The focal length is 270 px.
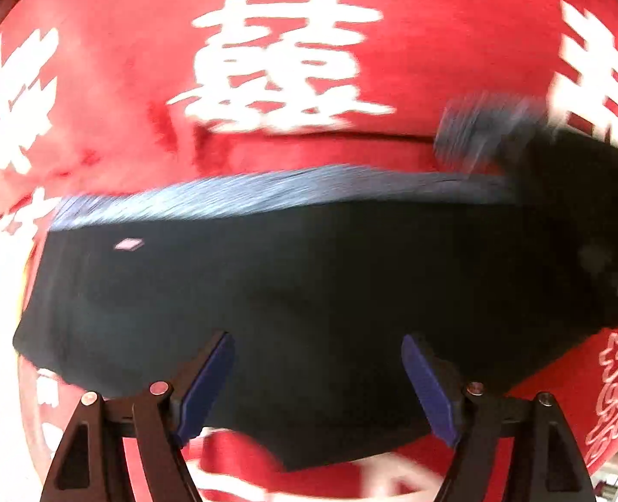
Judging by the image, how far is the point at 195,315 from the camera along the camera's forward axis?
237 mm

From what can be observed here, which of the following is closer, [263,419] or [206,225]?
[263,419]

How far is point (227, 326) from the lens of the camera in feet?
0.751

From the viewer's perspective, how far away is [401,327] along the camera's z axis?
0.709ft

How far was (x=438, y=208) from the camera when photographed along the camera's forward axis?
0.268 metres

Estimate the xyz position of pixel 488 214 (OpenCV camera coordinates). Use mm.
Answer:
(215, -46, 266)

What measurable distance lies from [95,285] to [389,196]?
1.192ft

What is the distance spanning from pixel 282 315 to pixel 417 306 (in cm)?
12.3

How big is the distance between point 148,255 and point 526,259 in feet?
1.475

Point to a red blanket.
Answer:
(298, 21)

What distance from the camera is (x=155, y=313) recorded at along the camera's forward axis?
0.785ft

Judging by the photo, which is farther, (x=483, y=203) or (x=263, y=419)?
(x=483, y=203)

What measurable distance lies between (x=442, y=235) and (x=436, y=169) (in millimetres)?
79

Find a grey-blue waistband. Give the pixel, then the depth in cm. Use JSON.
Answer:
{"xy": [246, 193], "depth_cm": 27.5}

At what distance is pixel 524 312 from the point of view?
8.42 inches

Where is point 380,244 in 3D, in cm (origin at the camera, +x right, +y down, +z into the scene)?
(7.0, -0.7, 25.4)

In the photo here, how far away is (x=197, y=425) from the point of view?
2.75 inches

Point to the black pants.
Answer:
[315,288]

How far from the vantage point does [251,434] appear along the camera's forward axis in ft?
0.591
